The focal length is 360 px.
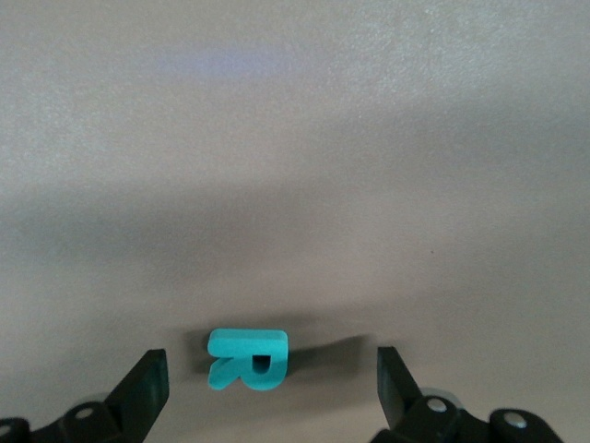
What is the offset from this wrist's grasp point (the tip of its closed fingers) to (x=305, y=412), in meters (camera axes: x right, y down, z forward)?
(0.015, 0.029, 0.003)

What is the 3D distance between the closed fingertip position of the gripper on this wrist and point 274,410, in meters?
0.03

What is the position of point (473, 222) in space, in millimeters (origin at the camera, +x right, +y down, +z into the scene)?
(74, 0, 148)

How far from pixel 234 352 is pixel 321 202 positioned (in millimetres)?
72

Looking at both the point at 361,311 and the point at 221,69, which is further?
the point at 361,311

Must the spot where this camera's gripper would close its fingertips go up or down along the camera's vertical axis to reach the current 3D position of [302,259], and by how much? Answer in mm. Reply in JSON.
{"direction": "up", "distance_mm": 44}

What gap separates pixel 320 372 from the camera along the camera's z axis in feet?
0.53

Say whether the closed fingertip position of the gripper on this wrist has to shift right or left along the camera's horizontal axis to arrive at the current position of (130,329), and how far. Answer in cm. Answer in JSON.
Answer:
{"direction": "left", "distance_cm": 6.1}

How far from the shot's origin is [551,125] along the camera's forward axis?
0.459ft

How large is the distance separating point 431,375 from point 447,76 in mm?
130

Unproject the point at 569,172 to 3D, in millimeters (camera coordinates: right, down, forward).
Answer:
(111, -21, 145)

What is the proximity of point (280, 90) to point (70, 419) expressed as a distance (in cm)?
12.4

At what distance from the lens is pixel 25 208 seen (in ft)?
0.46

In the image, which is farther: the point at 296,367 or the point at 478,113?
the point at 296,367

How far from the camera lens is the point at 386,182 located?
143mm

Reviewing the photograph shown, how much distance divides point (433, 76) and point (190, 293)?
0.13 meters

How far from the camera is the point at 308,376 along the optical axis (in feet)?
0.53

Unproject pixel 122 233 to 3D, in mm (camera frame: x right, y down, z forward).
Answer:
(-71, 4, 144)

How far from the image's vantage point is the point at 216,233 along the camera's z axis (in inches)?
5.72

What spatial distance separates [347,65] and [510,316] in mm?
129

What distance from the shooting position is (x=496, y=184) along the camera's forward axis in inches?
5.70

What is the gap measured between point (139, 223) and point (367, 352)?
0.11m

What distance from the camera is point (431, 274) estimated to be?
0.502 ft

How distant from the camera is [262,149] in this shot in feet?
0.45

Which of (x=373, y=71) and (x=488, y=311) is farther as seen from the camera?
(x=488, y=311)
